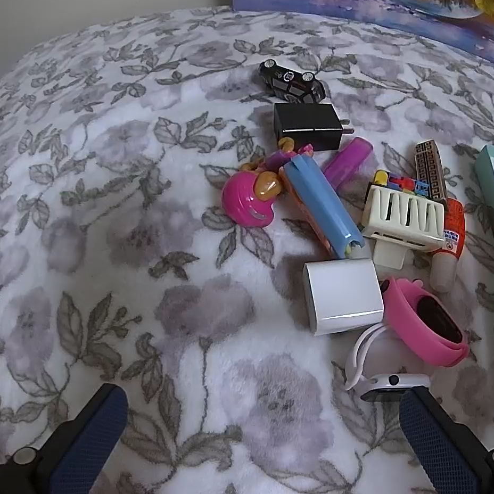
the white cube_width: 4.5 centimetres.
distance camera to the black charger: 23.3 centimetres.
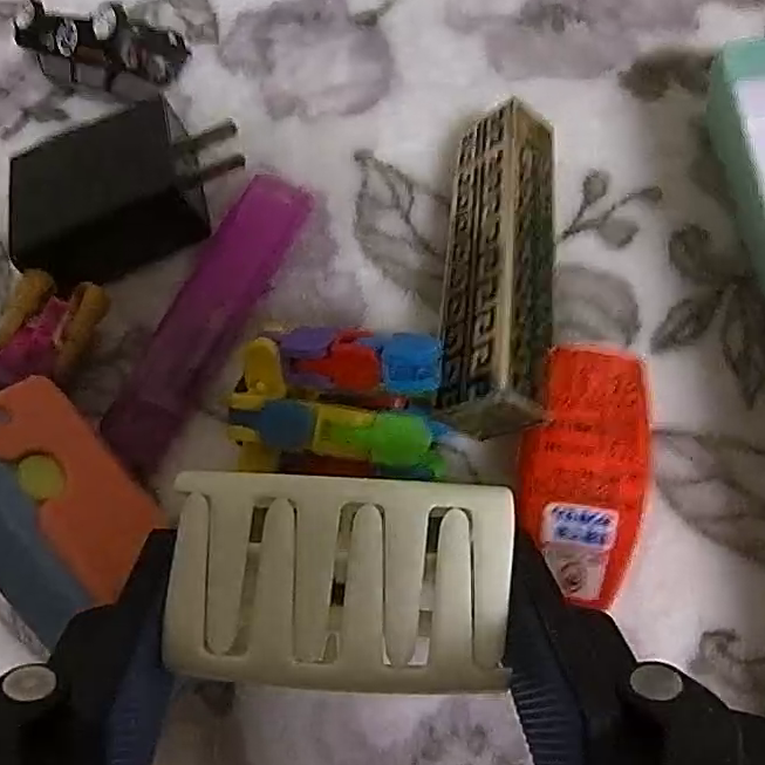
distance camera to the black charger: 17.6 centimetres.
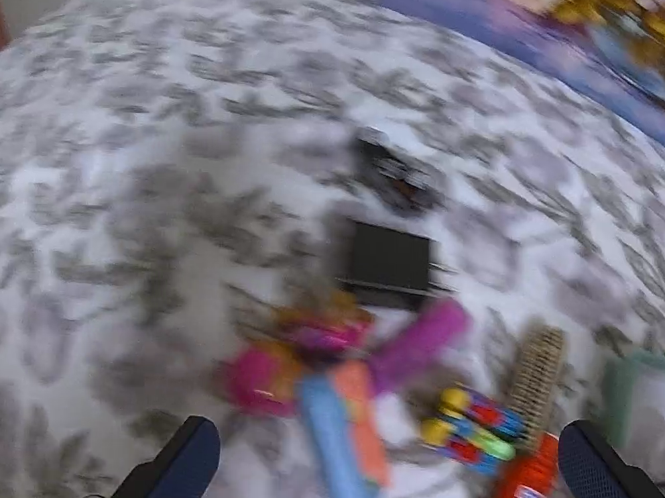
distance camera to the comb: 21.9 centimetres.
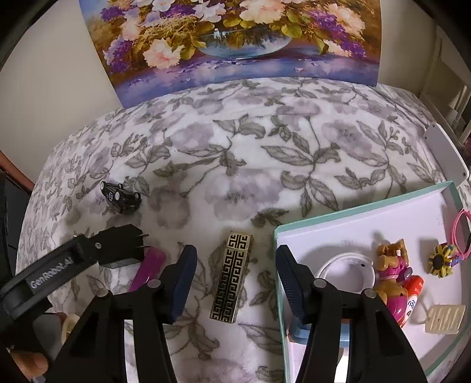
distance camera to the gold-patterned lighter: 13.9 centimetres.
